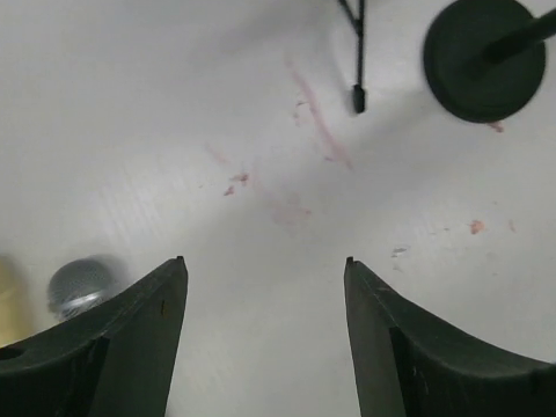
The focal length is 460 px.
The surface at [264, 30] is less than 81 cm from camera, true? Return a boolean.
True

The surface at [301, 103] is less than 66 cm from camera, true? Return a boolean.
True

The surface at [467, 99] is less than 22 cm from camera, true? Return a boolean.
False

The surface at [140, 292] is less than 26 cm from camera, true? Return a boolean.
True

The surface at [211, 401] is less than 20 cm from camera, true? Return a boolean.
False

